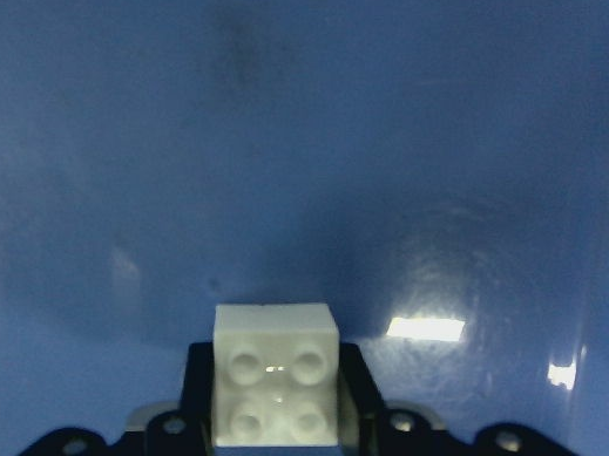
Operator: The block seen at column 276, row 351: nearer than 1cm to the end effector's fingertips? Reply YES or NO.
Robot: NO
